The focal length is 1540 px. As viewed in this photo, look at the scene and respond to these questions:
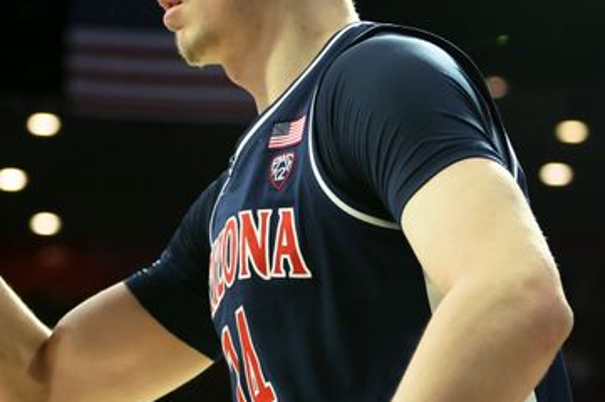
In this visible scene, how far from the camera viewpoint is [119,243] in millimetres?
13745

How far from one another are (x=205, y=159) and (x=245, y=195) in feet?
34.1

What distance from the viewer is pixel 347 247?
6.59ft

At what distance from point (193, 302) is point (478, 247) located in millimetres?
1086

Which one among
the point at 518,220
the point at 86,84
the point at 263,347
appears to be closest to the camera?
the point at 518,220

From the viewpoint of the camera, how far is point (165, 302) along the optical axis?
2.71m

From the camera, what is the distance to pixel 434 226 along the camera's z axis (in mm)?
1738

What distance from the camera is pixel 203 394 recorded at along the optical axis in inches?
551

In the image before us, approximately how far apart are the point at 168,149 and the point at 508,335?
425 inches

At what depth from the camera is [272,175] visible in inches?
85.8

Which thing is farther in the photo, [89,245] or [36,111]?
[89,245]

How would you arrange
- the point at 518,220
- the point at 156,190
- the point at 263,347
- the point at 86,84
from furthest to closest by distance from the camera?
the point at 156,190 → the point at 86,84 → the point at 263,347 → the point at 518,220

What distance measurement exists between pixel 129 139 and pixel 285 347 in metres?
10.1

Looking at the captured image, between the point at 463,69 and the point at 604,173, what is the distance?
11059 millimetres

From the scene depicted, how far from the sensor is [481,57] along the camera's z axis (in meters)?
11.3

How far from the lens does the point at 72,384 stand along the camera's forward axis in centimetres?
264

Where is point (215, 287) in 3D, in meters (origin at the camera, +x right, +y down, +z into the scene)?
(-0.13, 0.13, 2.32)

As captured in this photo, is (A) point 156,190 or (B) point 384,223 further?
(A) point 156,190

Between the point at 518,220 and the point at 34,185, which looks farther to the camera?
the point at 34,185

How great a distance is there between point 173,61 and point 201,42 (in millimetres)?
8544

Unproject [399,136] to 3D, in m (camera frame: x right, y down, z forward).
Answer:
(0.11, -0.08, 1.83)

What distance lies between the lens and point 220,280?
7.47 feet

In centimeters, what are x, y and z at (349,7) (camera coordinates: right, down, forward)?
(7, -31, 244)
